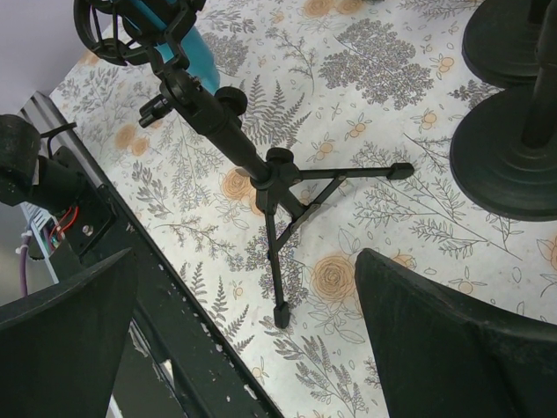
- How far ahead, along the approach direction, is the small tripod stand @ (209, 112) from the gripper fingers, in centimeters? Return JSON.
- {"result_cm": 9.3}
